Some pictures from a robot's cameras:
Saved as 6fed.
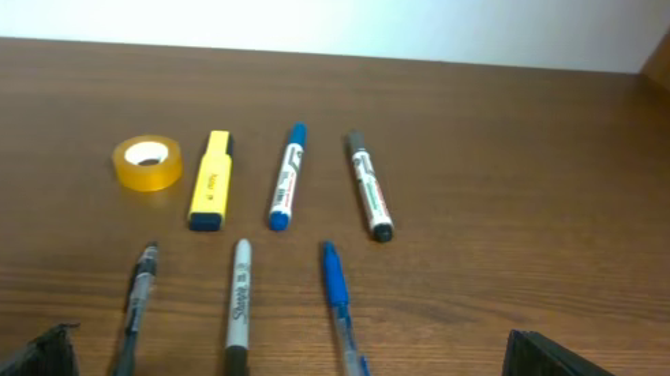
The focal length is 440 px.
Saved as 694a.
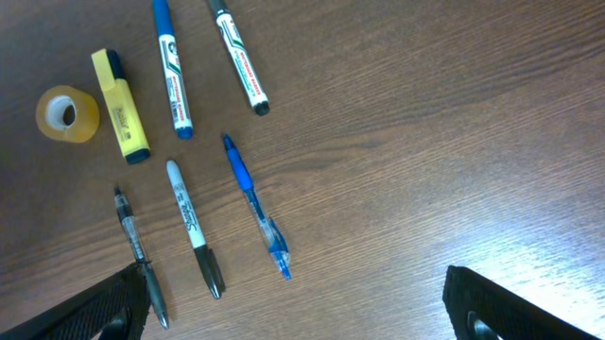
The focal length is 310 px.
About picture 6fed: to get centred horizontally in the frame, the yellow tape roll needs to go right.
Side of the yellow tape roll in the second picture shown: left.
